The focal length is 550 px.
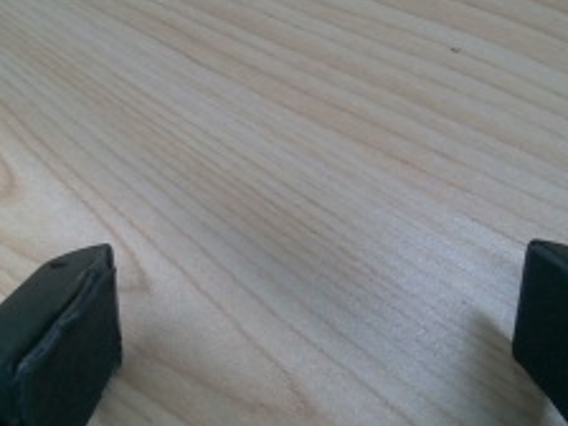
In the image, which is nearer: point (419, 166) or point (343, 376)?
point (343, 376)

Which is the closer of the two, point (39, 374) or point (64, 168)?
point (39, 374)

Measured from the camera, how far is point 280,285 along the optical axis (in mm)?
110

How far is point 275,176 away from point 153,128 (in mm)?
32

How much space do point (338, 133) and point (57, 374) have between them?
0.280 ft

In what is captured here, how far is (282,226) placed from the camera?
0.117 m

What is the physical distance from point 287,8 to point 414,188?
0.215ft

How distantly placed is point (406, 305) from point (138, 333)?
0.052m

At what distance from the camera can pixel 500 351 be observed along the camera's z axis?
0.339 ft

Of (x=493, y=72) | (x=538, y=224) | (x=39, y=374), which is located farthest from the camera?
(x=493, y=72)

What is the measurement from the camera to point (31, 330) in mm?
64

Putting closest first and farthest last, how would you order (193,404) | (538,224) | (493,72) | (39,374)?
(39,374) → (193,404) → (538,224) → (493,72)

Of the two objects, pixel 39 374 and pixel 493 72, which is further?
pixel 493 72

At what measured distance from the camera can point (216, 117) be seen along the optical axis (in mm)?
132

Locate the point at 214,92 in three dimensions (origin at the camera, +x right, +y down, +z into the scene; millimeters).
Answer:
(-17, -30, 137)

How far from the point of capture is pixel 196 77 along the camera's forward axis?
13.9 centimetres

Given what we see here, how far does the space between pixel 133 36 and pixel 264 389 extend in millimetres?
99

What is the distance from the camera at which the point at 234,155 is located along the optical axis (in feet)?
0.416

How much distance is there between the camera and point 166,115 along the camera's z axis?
0.133 meters

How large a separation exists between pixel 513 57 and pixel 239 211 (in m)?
0.083

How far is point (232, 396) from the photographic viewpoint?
0.098m

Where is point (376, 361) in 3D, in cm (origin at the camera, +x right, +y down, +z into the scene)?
(1.7, 2.8, 10.2)

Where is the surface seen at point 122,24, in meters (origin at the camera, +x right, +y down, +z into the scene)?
(-0.044, -0.051, 0.150)
